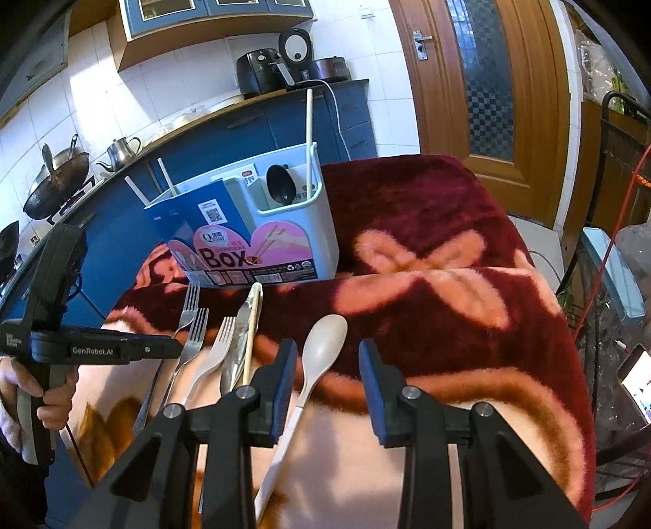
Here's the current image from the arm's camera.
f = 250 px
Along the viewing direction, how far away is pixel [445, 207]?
Close to 265 millimeters.
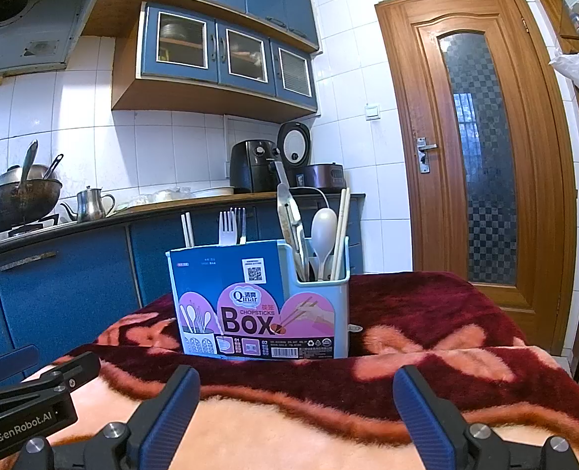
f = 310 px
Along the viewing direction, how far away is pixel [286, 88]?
Close to 1535 millimeters.
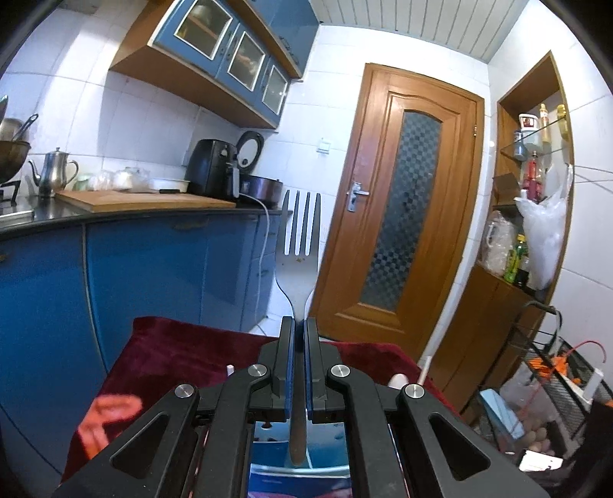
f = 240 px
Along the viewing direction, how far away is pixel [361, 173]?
Close to 1319 millimeters.
